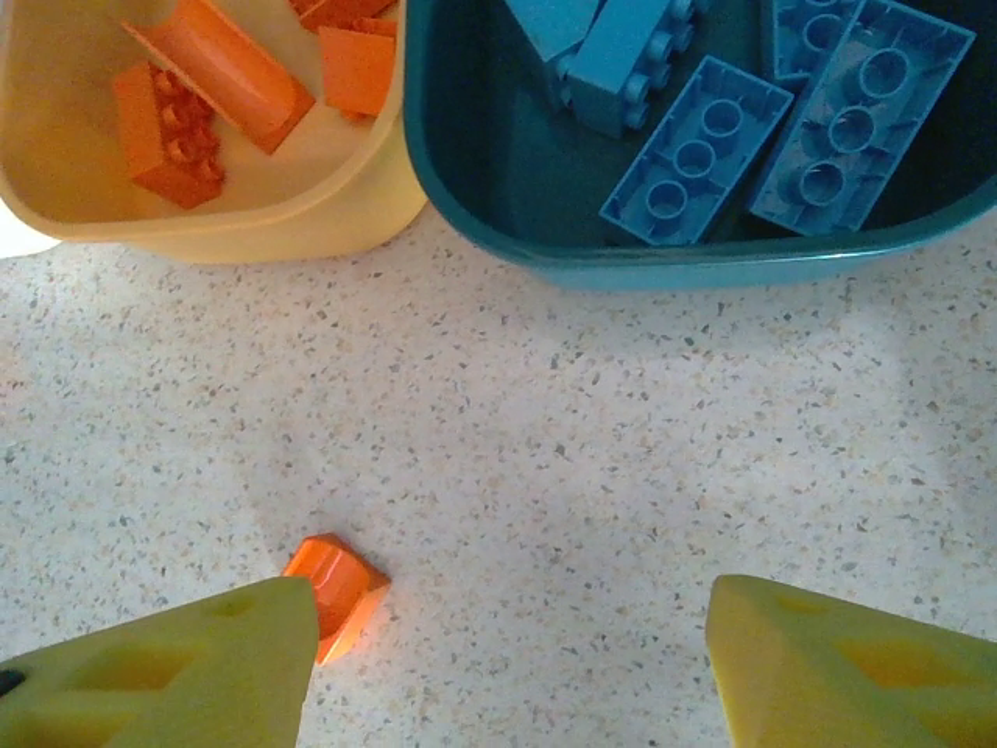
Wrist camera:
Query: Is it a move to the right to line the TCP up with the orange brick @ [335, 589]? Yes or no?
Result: No.
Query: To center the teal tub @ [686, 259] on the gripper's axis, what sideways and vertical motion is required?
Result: Getting the TCP in line with the teal tub @ [686, 259] takes 0.044 meters to the right and 0.033 meters up.
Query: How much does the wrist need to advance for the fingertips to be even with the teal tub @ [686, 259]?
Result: For the fingertips to be even with the teal tub @ [686, 259], the arm must advance 0.079 meters.
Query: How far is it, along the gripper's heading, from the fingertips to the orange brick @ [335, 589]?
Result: The fingertips would come level with the orange brick @ [335, 589] after a forward move of 0.093 meters.
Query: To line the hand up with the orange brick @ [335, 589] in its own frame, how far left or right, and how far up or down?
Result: To line the gripper up with the orange brick @ [335, 589] in its own frame, it should move 0.061 meters to the left and 0.091 meters down.
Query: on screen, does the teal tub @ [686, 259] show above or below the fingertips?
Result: The teal tub @ [686, 259] appears above the fingertips in the frame.
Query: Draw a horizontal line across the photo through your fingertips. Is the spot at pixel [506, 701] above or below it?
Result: The spot at pixel [506, 701] appears below the fingertips in the photo.
